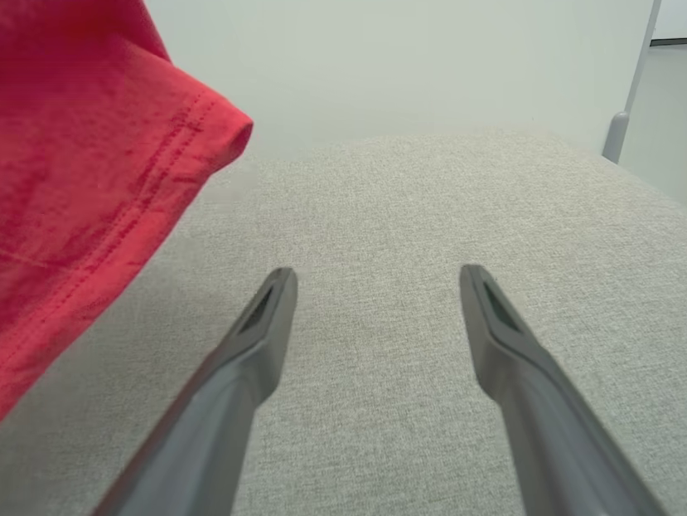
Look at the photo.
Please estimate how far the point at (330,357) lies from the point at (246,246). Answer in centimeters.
Close to 11.8 cm.
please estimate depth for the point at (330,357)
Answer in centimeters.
It's roughly 22.5 cm from the lens.
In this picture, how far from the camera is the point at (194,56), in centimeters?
Around 72.1 cm.
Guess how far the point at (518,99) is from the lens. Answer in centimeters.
Roughly 84.0 cm from the viewpoint.
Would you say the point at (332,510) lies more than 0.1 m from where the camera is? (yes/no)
yes
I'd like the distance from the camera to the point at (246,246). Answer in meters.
0.303 m from the camera.
